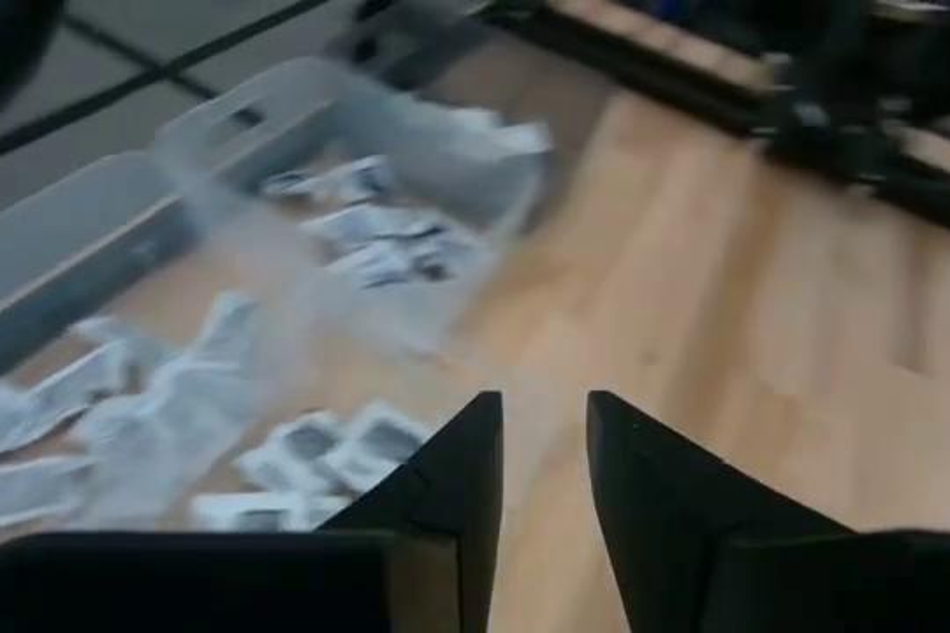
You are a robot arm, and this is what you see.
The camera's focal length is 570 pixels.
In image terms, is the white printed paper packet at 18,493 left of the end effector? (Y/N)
Y
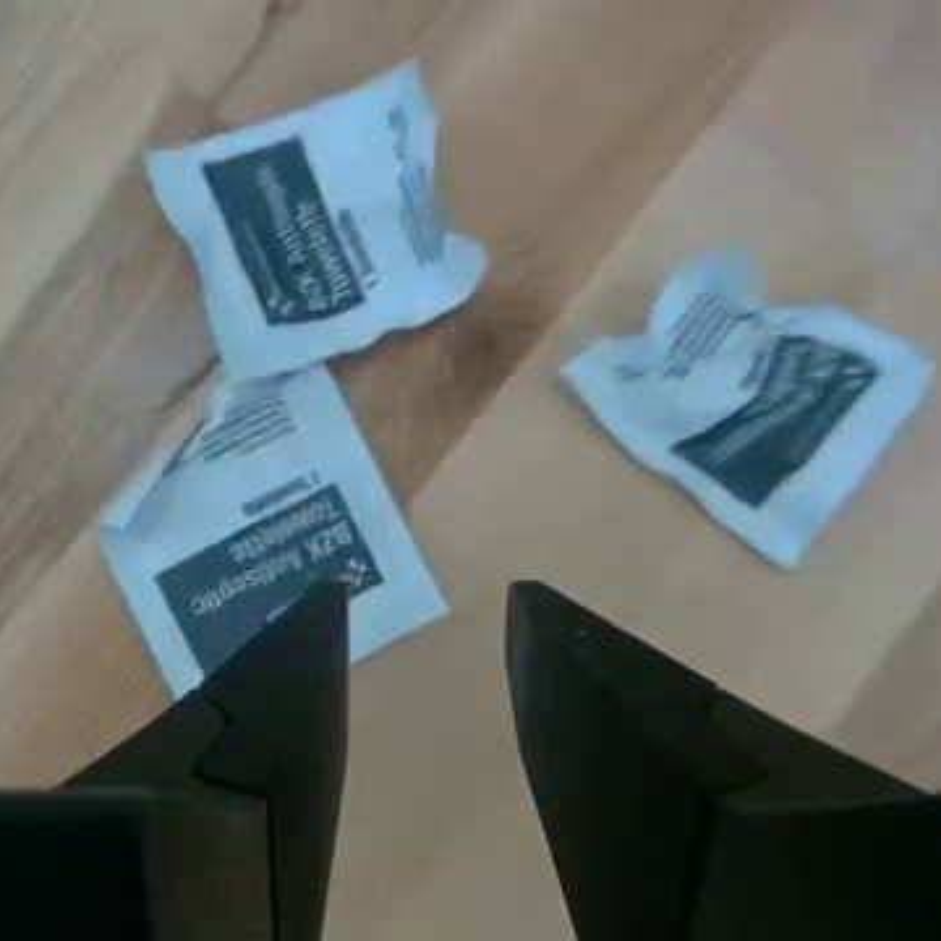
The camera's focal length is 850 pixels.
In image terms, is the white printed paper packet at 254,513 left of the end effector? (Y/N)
Y
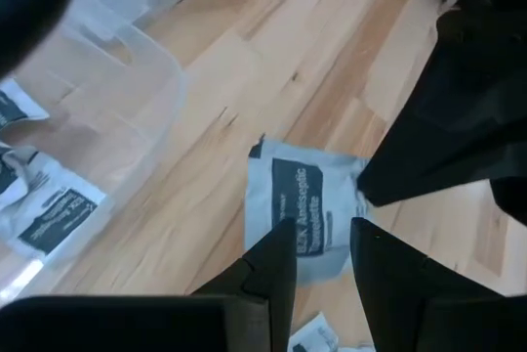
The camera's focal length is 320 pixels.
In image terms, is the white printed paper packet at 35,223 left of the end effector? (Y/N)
Y
